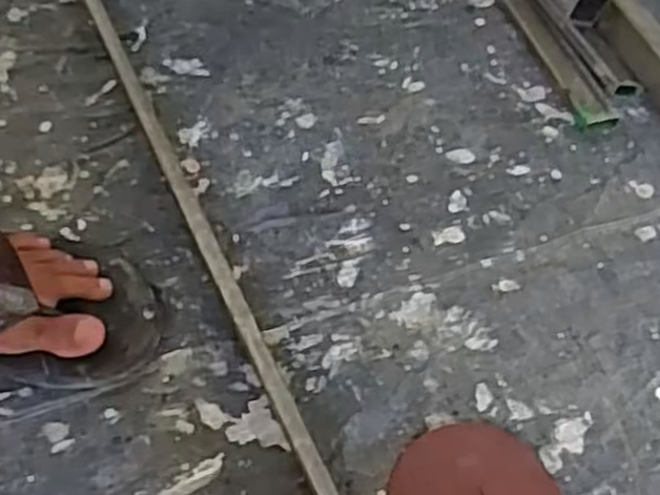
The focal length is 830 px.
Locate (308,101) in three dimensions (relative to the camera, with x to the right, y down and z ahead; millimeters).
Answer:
(-17, -128, 752)

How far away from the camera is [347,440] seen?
0.548m

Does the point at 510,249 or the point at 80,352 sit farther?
the point at 510,249

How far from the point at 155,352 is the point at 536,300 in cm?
27.9

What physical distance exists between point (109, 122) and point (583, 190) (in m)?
0.410

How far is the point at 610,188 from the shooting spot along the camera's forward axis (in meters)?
0.677

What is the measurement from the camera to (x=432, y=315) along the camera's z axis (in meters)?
0.608

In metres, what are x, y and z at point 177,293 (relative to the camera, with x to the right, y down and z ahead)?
(-0.111, 0.035, 0.625)

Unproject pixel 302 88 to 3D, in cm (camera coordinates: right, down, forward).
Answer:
(-2.3, -14.1, 76.4)

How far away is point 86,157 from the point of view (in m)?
0.717

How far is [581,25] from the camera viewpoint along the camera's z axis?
0.776 metres

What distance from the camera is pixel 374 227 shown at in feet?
2.175

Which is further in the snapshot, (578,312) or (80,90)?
(80,90)

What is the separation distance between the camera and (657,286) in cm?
61.6

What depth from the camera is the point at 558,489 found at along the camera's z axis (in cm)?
52.2

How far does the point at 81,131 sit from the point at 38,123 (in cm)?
4.1

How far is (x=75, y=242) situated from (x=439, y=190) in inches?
11.41

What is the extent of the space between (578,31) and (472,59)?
102 mm

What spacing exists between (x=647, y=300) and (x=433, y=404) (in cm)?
18.7

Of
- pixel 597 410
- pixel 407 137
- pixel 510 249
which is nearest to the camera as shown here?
pixel 597 410

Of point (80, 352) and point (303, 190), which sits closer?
point (80, 352)

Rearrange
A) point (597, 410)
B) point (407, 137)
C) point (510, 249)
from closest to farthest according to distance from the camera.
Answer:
1. point (597, 410)
2. point (510, 249)
3. point (407, 137)

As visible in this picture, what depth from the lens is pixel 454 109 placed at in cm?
74.4
